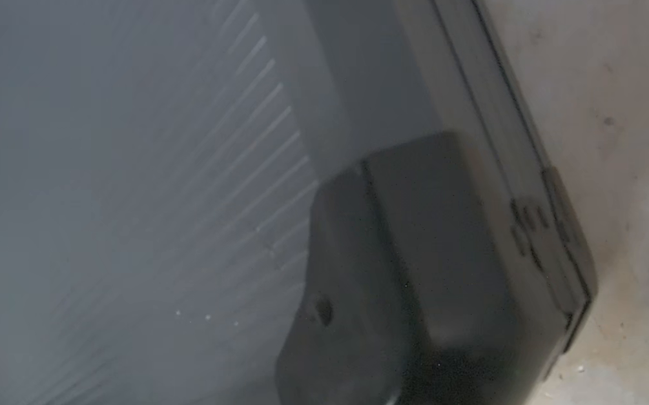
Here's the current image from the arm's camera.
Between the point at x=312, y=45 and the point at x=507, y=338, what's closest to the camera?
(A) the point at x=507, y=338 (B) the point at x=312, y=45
(A) the point at x=507, y=338

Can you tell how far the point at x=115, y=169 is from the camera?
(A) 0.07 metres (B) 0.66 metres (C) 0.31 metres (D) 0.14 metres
(D) 0.14 metres

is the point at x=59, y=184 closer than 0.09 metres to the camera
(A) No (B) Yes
(A) No

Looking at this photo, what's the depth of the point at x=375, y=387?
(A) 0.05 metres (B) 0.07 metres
(B) 0.07 metres

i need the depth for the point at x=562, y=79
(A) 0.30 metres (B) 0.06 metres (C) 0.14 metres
(C) 0.14 metres

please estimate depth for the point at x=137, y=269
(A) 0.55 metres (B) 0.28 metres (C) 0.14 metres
(C) 0.14 metres

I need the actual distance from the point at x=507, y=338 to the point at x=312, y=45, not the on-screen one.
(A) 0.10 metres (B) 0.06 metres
(B) 0.06 metres

